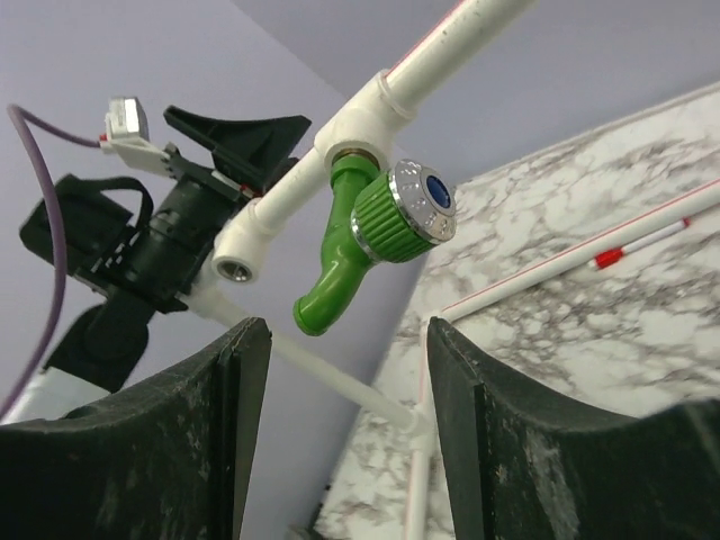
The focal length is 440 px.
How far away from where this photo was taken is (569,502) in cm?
5.3

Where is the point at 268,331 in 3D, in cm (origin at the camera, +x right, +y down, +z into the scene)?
(-3.2, 1.9, 14.8)

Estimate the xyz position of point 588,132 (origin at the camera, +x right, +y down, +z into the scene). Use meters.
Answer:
(0.368, -0.230, 0.714)

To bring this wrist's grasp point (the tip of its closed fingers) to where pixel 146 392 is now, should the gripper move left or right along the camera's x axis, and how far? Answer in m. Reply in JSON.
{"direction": "left", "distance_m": 0.036}

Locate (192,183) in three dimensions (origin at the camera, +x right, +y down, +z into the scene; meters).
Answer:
(-0.152, -0.079, 0.391)

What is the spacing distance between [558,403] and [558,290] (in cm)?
55.2

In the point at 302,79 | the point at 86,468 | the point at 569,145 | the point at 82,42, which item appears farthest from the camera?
the point at 302,79

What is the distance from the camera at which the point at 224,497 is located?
0.102m

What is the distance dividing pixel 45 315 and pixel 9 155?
21.6 centimetres

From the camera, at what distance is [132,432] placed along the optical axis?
63 mm

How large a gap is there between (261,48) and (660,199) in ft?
2.252

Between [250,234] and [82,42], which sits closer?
[250,234]

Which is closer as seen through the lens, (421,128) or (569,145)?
(569,145)

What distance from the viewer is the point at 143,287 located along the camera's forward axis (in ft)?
1.210

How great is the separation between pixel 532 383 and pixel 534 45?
0.679 metres

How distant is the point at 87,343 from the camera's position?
33.2cm

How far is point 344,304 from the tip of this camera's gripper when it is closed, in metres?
0.051

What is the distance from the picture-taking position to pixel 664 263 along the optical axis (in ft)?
1.600

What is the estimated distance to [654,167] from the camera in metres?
0.573

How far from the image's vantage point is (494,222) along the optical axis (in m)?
0.777

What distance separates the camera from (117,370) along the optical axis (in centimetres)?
34.8

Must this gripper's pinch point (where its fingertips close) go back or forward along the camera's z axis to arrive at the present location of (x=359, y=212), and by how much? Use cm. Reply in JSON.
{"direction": "forward", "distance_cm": 3.7}

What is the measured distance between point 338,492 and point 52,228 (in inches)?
22.76

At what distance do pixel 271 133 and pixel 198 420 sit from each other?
344mm

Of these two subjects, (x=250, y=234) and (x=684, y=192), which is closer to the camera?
(x=250, y=234)

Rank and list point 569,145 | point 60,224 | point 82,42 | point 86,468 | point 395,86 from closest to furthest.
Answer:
point 86,468 < point 395,86 < point 60,224 < point 82,42 < point 569,145

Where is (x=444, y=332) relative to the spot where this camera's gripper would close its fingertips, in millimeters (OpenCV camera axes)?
(29, -3, -23)
